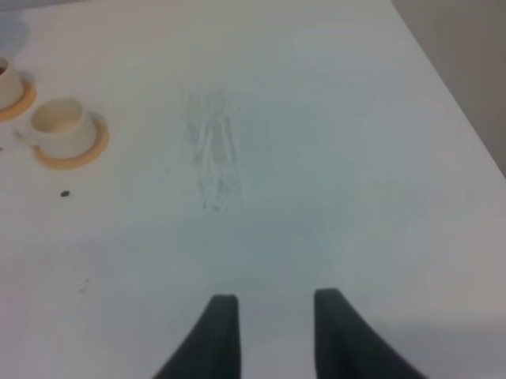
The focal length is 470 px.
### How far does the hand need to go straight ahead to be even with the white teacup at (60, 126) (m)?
0.374 m.

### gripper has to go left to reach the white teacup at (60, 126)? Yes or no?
Yes.

